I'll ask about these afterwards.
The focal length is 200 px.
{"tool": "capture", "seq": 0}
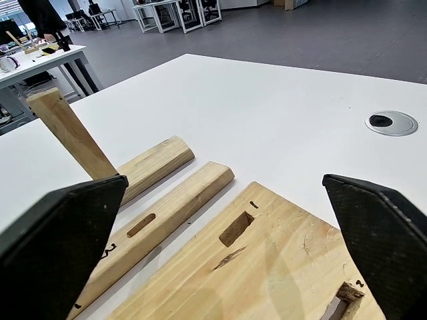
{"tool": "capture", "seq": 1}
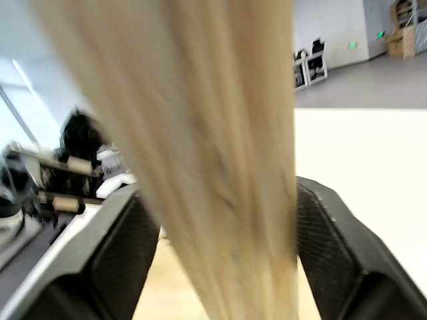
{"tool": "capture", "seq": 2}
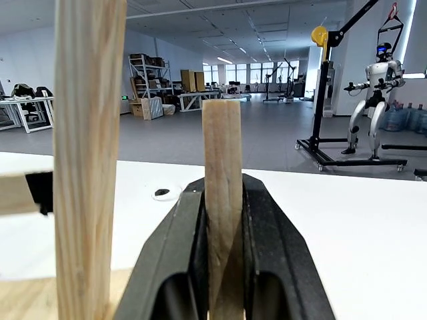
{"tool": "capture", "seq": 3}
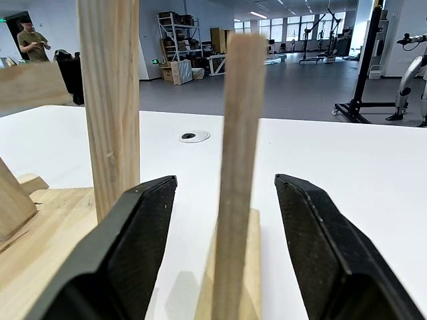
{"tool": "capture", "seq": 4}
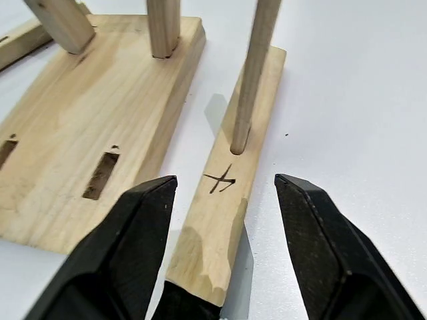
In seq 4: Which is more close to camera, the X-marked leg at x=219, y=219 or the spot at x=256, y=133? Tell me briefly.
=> The X-marked leg at x=219, y=219.
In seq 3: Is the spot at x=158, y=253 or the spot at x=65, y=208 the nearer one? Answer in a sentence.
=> I'd say the spot at x=158, y=253.
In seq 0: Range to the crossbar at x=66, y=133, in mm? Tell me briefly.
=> Depth: 203 mm.
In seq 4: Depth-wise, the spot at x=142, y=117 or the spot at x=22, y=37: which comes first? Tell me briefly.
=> The spot at x=142, y=117, I think.
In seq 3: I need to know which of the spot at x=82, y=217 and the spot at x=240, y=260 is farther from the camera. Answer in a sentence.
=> The spot at x=82, y=217 sits farther back.
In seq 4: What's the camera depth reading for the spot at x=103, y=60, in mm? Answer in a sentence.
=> Its depth is about 203 mm.
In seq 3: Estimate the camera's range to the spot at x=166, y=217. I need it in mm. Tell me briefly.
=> 87 mm.
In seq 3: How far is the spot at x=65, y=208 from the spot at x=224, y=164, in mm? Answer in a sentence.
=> I get 190 mm.
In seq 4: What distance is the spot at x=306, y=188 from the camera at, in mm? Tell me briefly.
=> 72 mm or so.
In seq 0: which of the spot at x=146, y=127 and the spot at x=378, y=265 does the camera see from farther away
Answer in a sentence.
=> The spot at x=146, y=127 is further away.
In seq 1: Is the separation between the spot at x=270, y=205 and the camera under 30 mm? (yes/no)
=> no
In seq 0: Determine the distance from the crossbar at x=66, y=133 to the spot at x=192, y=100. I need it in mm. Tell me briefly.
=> approx 293 mm
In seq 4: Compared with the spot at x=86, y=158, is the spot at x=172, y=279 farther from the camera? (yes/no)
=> no
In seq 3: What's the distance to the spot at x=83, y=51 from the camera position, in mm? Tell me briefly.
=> Approximately 101 mm.
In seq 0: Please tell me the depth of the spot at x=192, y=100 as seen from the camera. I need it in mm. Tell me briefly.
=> Roughly 454 mm.
